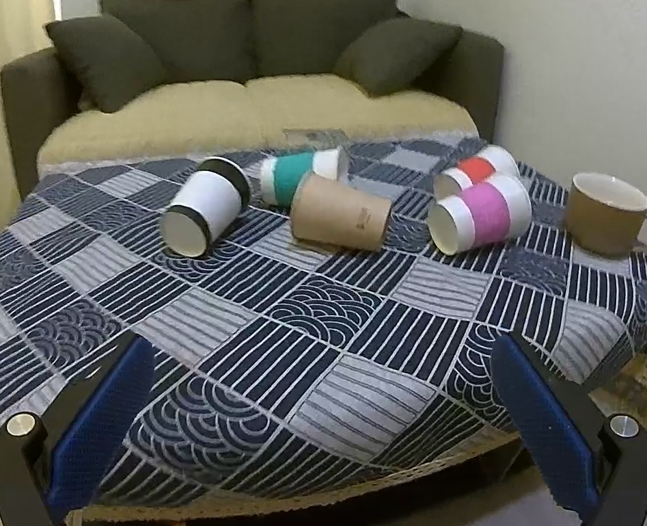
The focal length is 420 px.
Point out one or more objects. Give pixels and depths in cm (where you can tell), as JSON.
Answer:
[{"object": "table", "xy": [254, 364], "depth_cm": 29.0}, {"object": "plain brown cup", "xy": [341, 215], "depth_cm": 40.1}, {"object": "white wall", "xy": [630, 50], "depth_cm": 60.4}, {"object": "red-banded cup", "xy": [476, 172]}, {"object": "brown mug", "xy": [606, 215], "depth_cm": 37.6}, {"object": "dark sofa", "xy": [249, 70], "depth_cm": 134.0}]

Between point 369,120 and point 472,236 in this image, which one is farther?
point 369,120

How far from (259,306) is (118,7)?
4.328 feet

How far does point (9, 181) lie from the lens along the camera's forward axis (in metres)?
1.064

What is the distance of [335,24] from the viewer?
1.276 meters

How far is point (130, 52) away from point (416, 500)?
1302 millimetres

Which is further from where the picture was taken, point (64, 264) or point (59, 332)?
point (64, 264)

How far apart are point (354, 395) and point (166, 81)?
1284 millimetres

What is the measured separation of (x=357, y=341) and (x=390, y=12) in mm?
1362

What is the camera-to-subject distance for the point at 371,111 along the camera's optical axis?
977mm

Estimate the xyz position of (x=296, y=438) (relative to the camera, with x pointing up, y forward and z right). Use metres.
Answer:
(-0.113, 0.256, -0.017)

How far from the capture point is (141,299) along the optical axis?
1.144 ft

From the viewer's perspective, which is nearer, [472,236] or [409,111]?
[472,236]

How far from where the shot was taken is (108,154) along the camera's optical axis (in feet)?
2.788

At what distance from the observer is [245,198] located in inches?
17.42

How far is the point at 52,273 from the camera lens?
1.219 feet

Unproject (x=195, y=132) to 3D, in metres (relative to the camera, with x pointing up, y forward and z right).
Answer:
(0.293, 0.901, -0.294)

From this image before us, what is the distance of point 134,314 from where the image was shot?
13.01 inches
